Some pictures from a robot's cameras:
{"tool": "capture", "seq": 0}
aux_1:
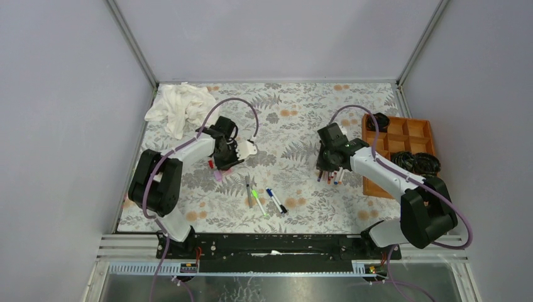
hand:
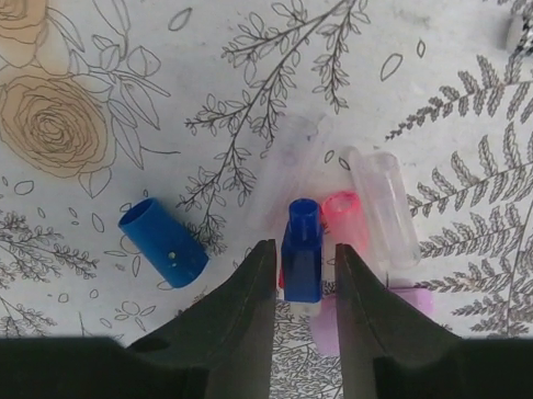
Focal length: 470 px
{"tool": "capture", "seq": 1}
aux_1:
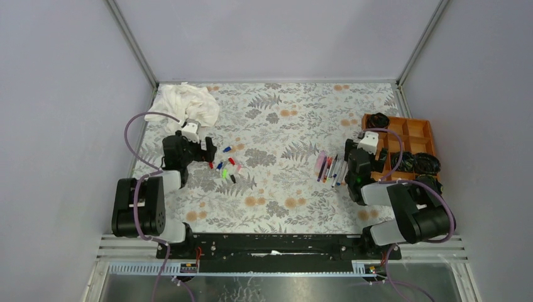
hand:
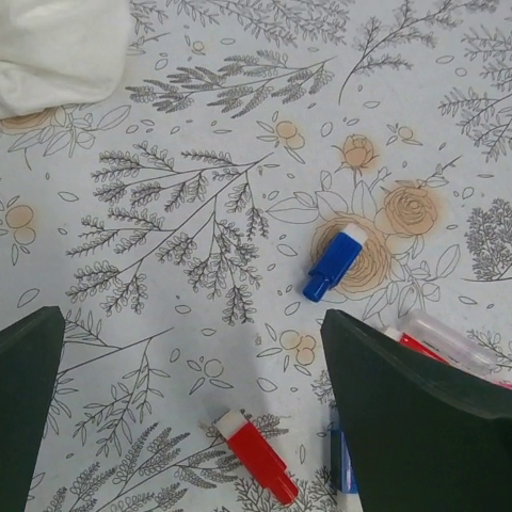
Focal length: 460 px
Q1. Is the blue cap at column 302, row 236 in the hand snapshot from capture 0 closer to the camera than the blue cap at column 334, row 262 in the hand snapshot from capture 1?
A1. yes

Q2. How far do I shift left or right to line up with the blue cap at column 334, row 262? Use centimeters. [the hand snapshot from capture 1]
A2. 6.2 cm to the right

